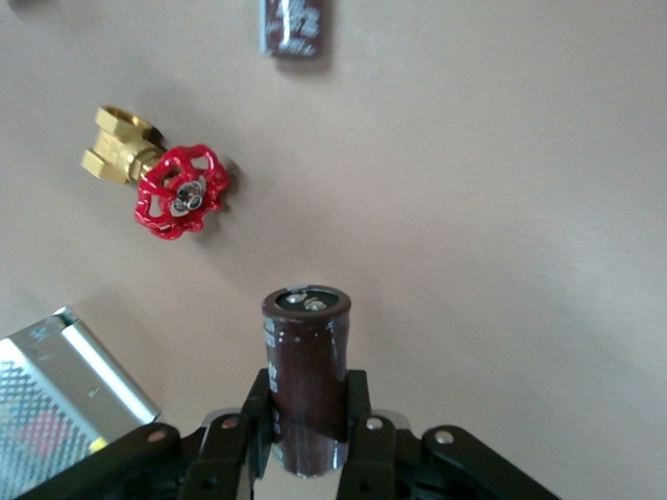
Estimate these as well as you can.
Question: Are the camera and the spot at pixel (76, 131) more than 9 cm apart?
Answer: Yes

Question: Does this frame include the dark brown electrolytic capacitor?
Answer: Yes

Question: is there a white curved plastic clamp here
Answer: No

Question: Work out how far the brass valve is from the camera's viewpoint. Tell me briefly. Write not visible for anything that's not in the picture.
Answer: 18.5 cm, roughly.

